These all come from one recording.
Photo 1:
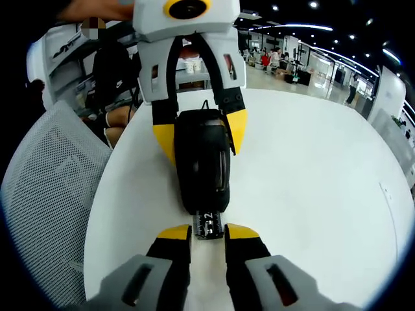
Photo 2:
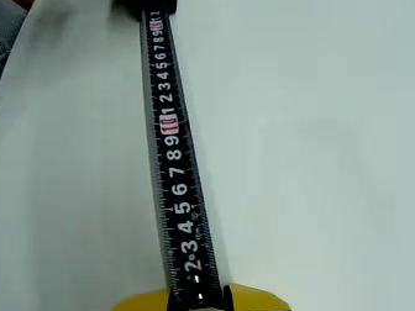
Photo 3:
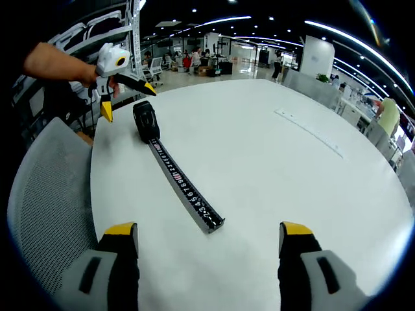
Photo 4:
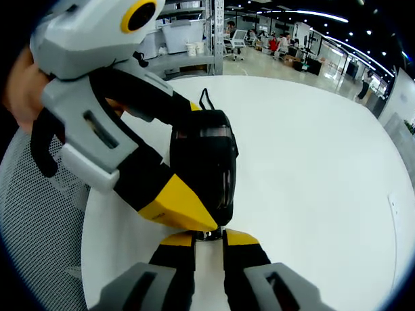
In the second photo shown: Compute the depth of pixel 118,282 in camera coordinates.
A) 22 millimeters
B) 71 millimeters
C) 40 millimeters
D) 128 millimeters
D
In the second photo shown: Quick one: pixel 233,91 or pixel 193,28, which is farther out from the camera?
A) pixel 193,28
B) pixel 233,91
A
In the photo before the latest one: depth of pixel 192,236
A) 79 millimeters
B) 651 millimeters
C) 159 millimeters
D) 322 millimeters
C
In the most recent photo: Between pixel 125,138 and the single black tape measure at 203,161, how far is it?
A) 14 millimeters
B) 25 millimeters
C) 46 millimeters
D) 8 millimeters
C
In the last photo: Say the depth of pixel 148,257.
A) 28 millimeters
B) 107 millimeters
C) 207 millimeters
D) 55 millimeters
B
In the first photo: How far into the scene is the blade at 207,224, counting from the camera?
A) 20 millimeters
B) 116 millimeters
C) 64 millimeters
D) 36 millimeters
B
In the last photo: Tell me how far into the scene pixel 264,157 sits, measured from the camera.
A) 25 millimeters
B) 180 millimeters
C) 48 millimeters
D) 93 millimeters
B
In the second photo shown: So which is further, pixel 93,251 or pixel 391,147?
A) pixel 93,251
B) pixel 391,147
B
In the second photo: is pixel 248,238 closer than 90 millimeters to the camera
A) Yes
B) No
B
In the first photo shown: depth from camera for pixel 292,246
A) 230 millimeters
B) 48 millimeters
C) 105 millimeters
C
